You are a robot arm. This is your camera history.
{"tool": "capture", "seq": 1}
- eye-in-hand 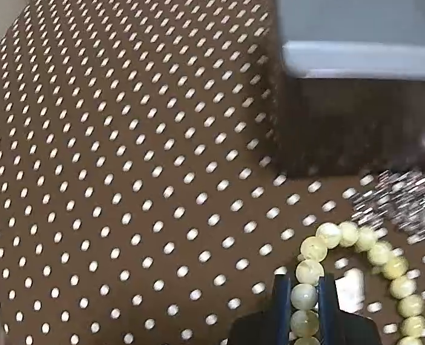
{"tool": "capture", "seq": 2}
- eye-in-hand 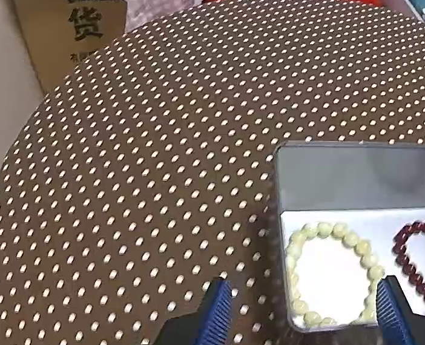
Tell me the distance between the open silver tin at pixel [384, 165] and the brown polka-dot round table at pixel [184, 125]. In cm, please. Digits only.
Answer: 15.9
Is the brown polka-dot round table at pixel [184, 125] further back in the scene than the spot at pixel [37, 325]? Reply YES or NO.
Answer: YES
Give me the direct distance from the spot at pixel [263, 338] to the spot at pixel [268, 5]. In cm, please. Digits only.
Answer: 37.3
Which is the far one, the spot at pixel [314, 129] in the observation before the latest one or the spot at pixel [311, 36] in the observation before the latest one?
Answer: spot at pixel [311, 36] in the observation before the latest one
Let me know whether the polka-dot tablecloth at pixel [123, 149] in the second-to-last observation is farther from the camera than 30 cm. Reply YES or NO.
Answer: NO
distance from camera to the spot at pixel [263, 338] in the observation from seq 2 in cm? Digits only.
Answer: 19.1
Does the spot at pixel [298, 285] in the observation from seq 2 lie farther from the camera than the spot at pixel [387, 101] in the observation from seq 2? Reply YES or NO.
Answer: NO
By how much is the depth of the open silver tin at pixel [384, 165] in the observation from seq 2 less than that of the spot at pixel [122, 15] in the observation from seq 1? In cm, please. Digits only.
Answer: 6.2
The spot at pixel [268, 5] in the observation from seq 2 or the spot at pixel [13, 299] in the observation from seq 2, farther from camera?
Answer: spot at pixel [268, 5] in the observation from seq 2
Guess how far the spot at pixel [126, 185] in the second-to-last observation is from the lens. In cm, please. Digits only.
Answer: 18.3
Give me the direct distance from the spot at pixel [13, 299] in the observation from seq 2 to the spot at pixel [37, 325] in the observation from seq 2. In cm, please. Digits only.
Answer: 2.6
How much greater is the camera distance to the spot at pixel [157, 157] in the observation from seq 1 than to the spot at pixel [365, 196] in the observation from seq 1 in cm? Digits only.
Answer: 2.5
